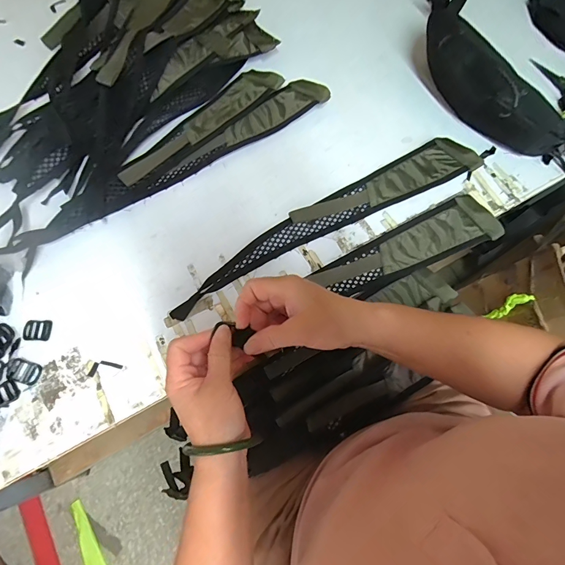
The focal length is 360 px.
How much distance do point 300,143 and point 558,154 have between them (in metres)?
0.404

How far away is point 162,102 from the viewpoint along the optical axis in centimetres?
54.4

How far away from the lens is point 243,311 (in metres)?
0.345

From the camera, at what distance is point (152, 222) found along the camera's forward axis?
0.507 meters

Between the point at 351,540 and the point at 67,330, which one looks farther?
the point at 67,330

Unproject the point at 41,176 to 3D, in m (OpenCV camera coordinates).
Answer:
(-0.335, -0.148, 0.493)

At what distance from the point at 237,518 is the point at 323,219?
37.8cm

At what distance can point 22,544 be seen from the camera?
3.345ft

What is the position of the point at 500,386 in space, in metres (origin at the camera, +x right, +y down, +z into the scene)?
(0.209, 0.100, 0.339)

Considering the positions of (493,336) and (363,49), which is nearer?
(493,336)

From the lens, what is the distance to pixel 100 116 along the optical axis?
20.31 inches

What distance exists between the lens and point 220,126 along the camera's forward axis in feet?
1.797

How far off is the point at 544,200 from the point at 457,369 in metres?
0.432

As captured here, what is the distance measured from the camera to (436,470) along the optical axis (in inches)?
11.05

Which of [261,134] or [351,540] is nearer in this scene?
[351,540]

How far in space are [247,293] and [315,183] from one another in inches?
10.49

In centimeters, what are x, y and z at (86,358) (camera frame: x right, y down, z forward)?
(-25.0, 9.7, 45.3)

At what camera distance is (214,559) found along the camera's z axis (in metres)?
0.283

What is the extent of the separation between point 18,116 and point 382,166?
21.63 inches

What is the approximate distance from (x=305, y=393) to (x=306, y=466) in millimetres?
93

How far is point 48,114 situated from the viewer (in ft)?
1.723

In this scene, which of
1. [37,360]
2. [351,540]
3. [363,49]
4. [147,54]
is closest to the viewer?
[351,540]

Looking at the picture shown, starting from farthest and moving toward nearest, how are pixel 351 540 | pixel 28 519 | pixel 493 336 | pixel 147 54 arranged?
1. pixel 28 519
2. pixel 147 54
3. pixel 493 336
4. pixel 351 540
